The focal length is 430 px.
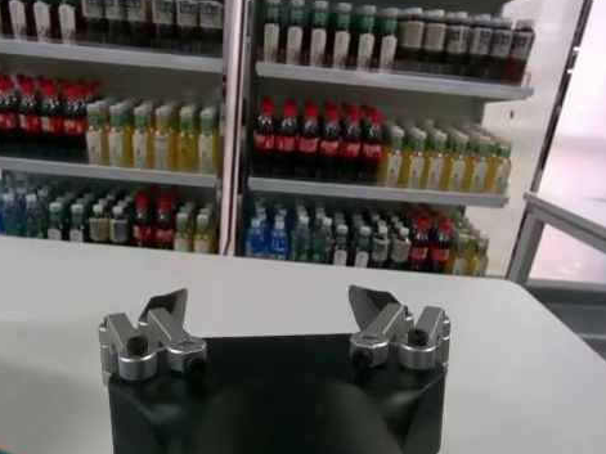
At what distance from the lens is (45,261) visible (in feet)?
1.773

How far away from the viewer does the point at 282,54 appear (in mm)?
1338

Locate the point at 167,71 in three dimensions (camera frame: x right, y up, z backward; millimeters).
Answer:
(-503, 577, -1564)

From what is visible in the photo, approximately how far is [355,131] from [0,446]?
125.5 centimetres

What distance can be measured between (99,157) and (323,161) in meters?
0.729

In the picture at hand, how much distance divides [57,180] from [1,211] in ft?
0.790

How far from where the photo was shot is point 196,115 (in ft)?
4.520

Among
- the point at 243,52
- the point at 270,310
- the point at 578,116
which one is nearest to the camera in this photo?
the point at 270,310

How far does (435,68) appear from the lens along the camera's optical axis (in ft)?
4.543

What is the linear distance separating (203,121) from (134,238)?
0.468 meters

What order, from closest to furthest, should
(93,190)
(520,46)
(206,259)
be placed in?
(206,259) < (520,46) < (93,190)

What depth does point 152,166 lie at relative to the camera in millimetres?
1377

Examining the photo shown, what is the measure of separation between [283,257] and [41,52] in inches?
38.91

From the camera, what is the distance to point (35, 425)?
0.995 ft

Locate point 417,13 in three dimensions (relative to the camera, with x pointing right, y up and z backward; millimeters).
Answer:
(347, 650, -1326)

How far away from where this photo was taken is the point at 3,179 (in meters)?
1.580

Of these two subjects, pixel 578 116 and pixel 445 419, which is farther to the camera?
pixel 578 116

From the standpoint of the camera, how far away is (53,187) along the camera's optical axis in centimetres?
150.8

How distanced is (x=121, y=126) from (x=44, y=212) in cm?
40.9

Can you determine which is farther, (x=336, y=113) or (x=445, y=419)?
(x=336, y=113)

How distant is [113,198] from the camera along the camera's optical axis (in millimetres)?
1511

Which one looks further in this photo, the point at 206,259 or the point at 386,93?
the point at 386,93

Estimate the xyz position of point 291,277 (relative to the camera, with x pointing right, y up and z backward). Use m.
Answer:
(-0.017, -0.069, -0.587)
